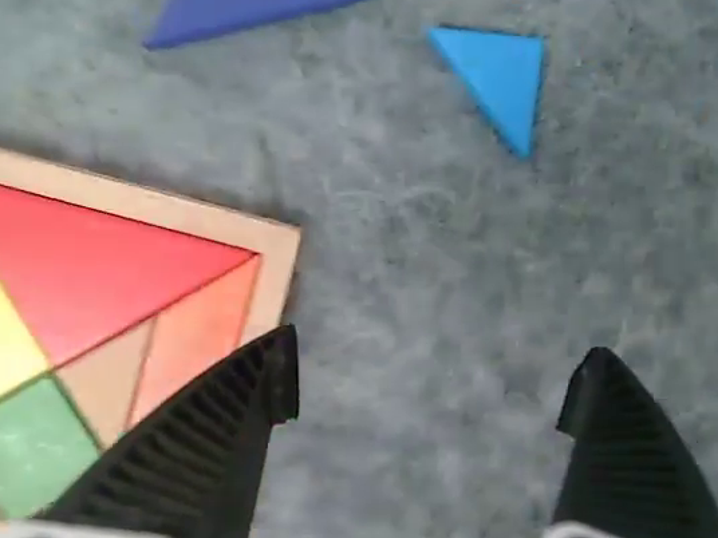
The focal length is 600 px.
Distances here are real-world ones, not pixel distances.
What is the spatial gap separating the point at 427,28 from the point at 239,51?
0.191 ft

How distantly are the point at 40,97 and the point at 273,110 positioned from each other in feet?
0.232

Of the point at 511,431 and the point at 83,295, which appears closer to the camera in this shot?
the point at 83,295

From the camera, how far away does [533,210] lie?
191 mm

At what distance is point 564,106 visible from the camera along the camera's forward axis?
0.188 meters

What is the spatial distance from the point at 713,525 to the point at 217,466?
0.067m

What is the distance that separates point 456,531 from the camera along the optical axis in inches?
7.97

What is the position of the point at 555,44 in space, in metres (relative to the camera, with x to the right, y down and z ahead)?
(0.060, -0.069, 0.186)

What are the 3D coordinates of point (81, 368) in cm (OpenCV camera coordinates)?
(-8.4, 3.0, 18.2)

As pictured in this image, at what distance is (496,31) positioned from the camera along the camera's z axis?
0.185 m

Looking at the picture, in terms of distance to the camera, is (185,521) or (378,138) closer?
(185,521)

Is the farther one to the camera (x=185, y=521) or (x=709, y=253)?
(x=709, y=253)

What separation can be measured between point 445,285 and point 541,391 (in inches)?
1.84

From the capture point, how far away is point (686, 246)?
7.62 inches

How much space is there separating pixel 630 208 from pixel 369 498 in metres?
0.125

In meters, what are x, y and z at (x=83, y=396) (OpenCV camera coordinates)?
(-0.084, 0.039, 0.184)

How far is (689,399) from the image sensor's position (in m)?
0.200

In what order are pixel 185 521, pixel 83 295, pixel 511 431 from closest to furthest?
pixel 185 521 < pixel 83 295 < pixel 511 431

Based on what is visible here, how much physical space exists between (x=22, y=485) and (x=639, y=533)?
0.176m

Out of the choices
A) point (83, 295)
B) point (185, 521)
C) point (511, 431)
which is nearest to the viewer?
point (185, 521)

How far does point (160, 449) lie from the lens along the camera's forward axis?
92mm

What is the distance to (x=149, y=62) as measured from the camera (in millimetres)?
182

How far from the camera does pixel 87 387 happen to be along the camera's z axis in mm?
184
